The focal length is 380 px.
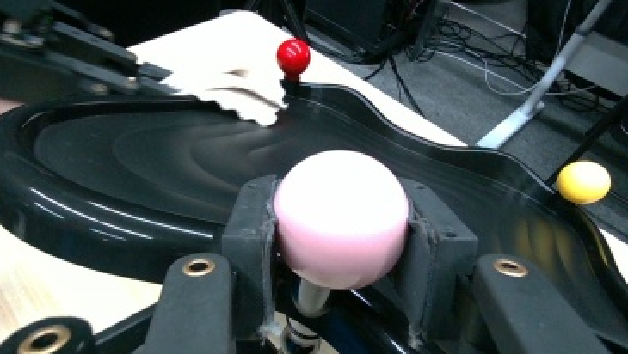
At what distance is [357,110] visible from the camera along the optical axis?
343mm

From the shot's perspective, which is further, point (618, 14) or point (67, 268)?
point (618, 14)

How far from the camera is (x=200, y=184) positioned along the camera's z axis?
17.2 cm

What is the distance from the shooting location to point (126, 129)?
189 mm

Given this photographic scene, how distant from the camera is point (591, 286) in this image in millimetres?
235

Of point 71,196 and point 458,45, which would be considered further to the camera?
point 458,45

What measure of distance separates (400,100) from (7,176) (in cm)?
160.9

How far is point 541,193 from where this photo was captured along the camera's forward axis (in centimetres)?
31.3

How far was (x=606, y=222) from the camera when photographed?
134.8 centimetres

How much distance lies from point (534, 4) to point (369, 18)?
31.94 inches

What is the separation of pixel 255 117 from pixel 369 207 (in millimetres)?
200

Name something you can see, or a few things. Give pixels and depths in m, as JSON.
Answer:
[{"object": "yellow ball", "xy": [584, 181], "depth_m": 0.276}, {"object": "pink ball", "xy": [341, 215], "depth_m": 0.077}]

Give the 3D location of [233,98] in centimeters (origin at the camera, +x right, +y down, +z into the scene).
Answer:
(-5.7, -5.5, 26.2)

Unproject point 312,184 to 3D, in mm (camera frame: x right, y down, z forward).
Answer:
(0, 2, 82)

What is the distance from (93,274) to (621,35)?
2114mm

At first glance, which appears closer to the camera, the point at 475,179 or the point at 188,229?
the point at 188,229

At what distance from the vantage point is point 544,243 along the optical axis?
0.258m

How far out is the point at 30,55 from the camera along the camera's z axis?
189 millimetres
